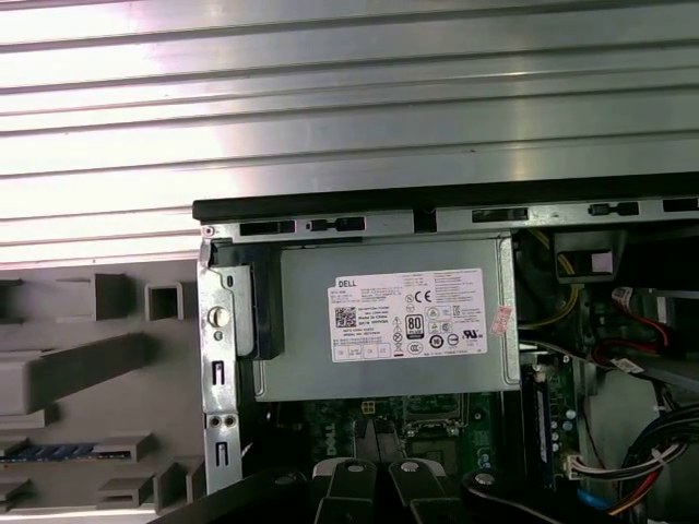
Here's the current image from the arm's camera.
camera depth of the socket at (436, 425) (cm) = 34.8
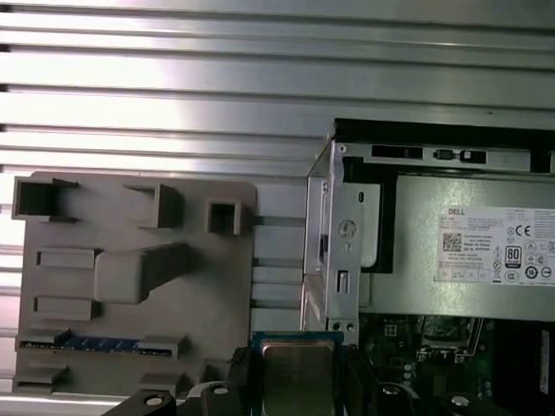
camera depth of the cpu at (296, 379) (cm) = 14.5
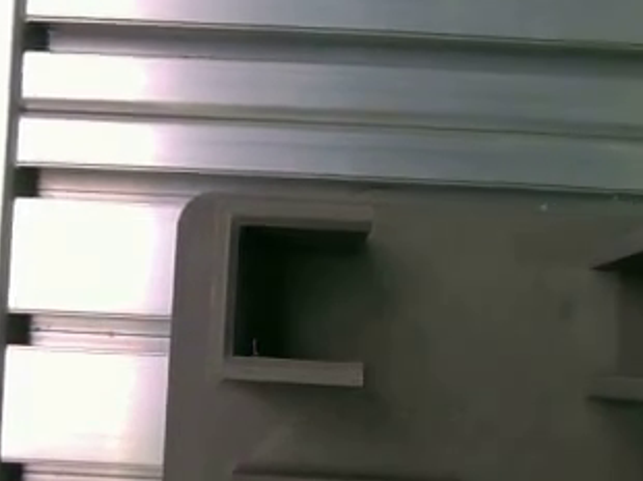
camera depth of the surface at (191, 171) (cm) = 22.3
